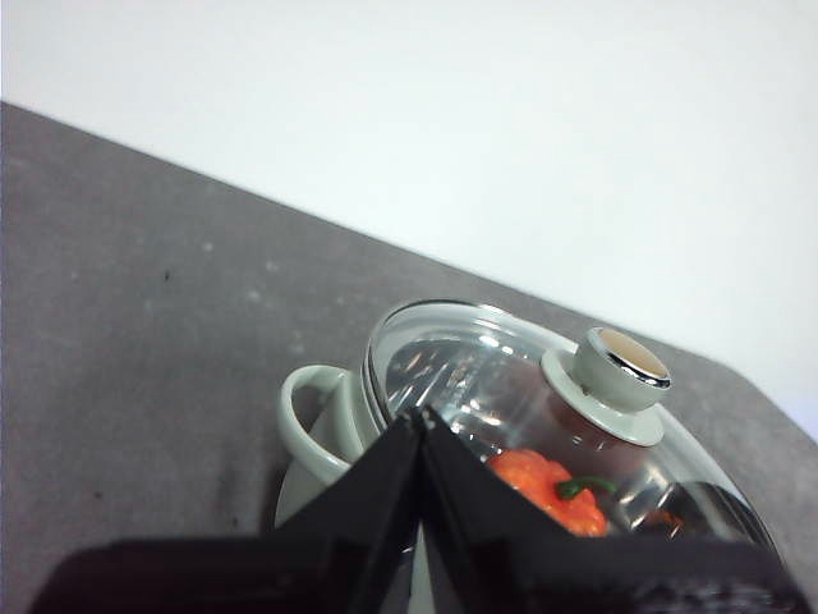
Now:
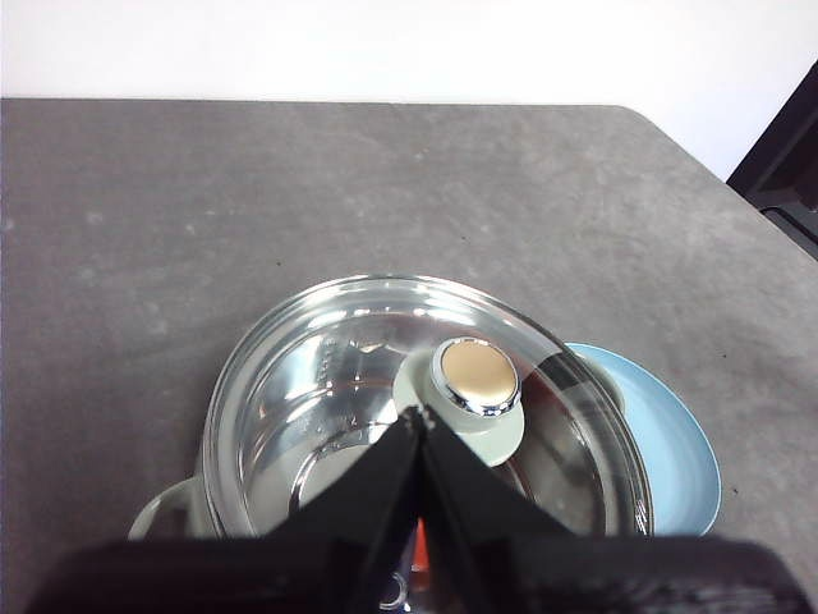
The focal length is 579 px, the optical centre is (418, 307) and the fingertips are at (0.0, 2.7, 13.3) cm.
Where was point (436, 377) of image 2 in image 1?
[596, 344]
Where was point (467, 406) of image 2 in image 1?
[623, 366]
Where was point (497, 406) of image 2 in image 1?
[648, 376]
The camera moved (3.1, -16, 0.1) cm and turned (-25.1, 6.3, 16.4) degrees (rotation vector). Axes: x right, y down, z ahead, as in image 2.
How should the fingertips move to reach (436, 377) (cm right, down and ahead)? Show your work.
In image 1: (596, 344)
Lens distortion: small
Without the rotation = (596, 344) rotated by (25.1, -6.3, -16.4) degrees = (506, 38)
Disparity in y = 38 - 377 = -339 px
Pixels from centre = 38 - 307 = -269 px
Depth = (focal length · move down - pixels from centre · move ahead) / disparity = (579 · (-16) - (-269) · 0.1) / (-339) = (-9264 - (-26.9)) / (-339) = -9237.1 / (-339) = 27.2 cm
Right of the camera = (x - centre x) · depth / focal length = (436 - 418) · 27.2 / 579 = 0.8 cm
Down from the camera = (y - centre y) · depth / focal length = (377 - 307) · 27.2 / 579 = 3.3 cm
Offset = (right, down, depth) - fingertips = (0.8, 3.3, 27.2) - (0.0, 2.7, 13.3) = (0.8, 0.6, 13.9) cm
Would the fingertips close on that exact spot? no
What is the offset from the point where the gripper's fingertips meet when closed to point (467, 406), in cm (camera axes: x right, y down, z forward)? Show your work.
In image 1: (623, 366)
Lens distortion: small
Without the rotation = (623, 366) rotated by (25.1, -6.3, -16.4) degrees = (537, 54)
Disparity in y = 54 - 406 = -352 px
Pixels from centre = 54 - 307 = -253 px
Depth = (focal length · move down - pixels from centre · move ahead) / disparity = (579 · (-16) - (-253) · 0.1) / (-352) = (-9264 - (-25.3)) / (-352) = -9238.7 / (-352) = 26.2 cm
Right of the camera = (x - centre x) · depth / focal length = (467 - 418) · 26.2 / 579 = 2.2 cm
Down from the camera = (y - centre y) · depth / focal length = (406 - 307) · 26.2 / 579 = 4.5 cm
Offset = (right, down, depth) - fingertips = (2.2, 4.5, 26.2) - (0.0, 2.7, 13.3) = (2.2, 1.8, 12.9) cm
Would the fingertips close on that exact spot? no
